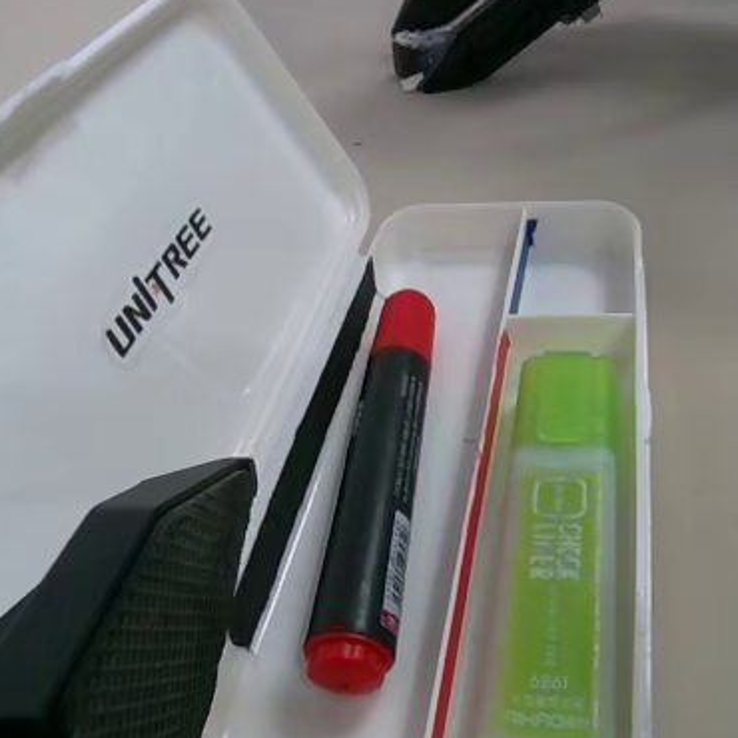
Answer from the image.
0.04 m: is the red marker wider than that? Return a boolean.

False

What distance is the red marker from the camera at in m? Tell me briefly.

The z-distance from the camera to the red marker is 0.19 m.

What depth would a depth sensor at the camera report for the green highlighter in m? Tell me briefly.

The green highlighter lies at roughly 0.17 m from the camera.

